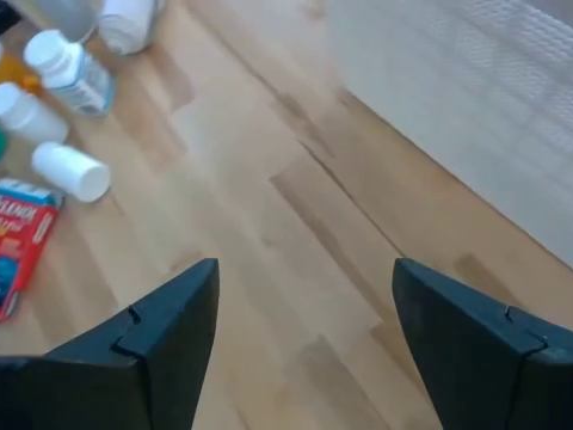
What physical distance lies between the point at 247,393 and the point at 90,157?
0.265 metres

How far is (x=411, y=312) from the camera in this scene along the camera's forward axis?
0.313 feet

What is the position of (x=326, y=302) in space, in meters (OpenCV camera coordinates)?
(0.032, 0.071, 0.316)

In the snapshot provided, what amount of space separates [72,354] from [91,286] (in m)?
0.344

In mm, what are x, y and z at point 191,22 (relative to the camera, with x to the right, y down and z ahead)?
(-109, -221, 441)

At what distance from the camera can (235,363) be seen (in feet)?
1.032

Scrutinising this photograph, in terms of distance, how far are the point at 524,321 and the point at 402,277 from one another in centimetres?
3.4

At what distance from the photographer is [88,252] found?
37.4 centimetres

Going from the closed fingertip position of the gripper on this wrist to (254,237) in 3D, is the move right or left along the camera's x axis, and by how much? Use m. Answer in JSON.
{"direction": "left", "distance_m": 0.036}

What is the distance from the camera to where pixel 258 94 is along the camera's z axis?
1.286 ft

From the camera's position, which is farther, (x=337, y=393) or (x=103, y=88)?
(x=103, y=88)

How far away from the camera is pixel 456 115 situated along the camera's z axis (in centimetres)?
24.7

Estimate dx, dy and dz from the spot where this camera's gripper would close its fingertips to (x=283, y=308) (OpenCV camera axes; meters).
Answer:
(-0.011, 0.059, 0.212)

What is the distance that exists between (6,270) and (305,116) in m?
0.323

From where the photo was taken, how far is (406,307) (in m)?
0.098

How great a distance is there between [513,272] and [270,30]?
0.328 m

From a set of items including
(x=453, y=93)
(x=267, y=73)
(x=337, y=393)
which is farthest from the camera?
(x=267, y=73)

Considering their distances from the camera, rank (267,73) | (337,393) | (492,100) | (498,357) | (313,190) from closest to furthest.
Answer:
(498,357) → (492,100) → (337,393) → (313,190) → (267,73)

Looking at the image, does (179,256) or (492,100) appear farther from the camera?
(179,256)

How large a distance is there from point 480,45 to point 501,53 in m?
0.011

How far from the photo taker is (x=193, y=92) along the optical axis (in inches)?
16.12

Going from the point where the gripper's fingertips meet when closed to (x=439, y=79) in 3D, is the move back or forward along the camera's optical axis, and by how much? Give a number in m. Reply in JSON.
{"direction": "forward", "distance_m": 0.123}

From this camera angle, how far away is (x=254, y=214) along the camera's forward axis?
0.352m

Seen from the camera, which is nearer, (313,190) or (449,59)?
(449,59)

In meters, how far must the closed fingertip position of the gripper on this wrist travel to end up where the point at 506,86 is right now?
0.153

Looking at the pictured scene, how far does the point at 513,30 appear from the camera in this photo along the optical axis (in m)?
0.164

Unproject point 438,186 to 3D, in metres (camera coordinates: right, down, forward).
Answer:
(0.127, -0.023, 0.327)
